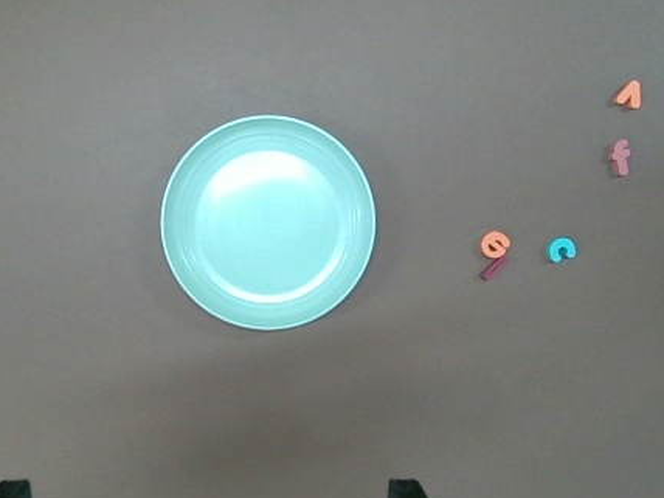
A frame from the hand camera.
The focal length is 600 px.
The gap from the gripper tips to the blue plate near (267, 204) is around 42.8 cm.
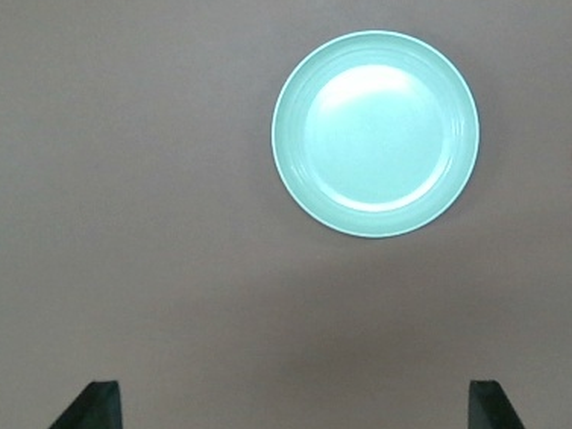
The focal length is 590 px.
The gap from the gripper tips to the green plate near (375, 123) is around 43.5 cm.
